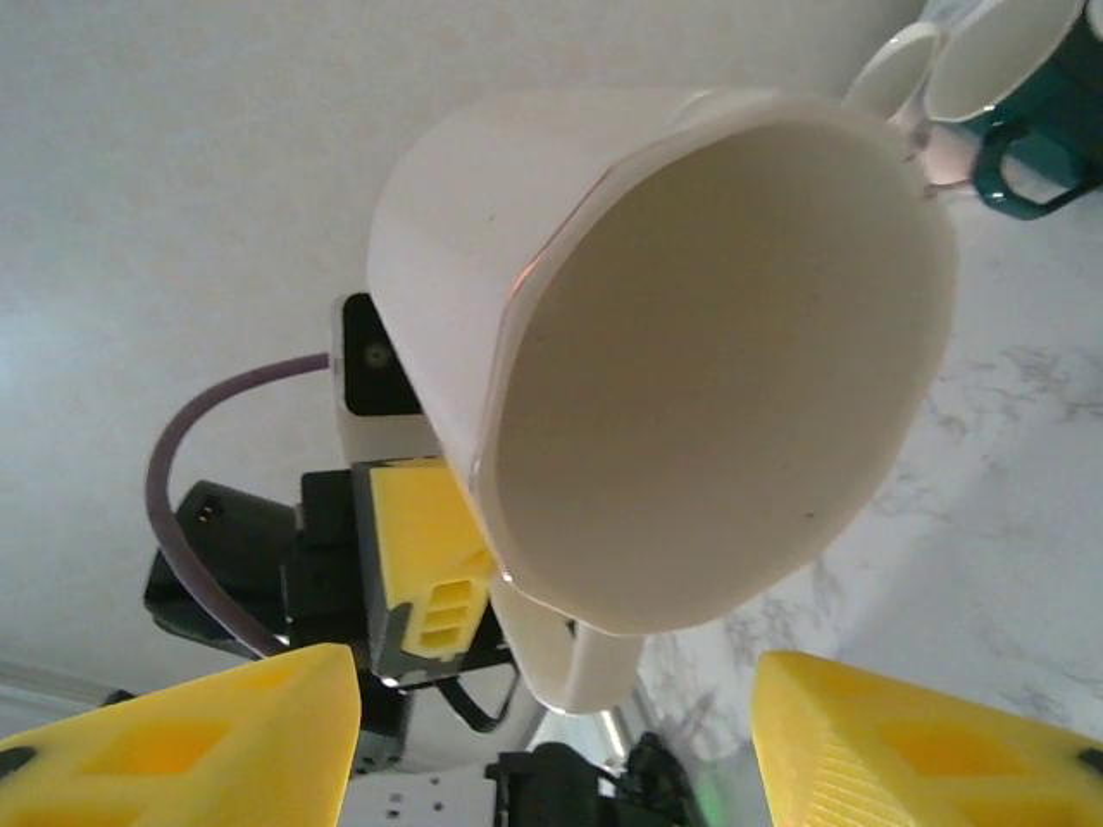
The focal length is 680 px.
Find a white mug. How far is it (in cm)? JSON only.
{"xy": [664, 302], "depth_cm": 14.2}
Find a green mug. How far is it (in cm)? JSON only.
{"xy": [1017, 81], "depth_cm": 31.3}
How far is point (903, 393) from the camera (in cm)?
11.7
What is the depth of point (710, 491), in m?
0.14
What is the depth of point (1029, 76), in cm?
30.6
